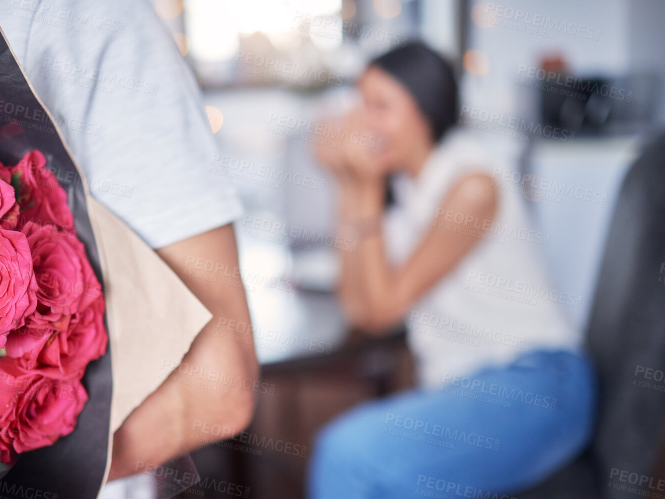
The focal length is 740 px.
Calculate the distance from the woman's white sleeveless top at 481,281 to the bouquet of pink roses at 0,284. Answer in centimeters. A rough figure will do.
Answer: Approximately 98 cm.
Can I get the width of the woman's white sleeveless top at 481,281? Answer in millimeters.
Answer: 383 mm wide.
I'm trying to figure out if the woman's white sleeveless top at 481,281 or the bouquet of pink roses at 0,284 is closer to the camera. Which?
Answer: The bouquet of pink roses is closest.
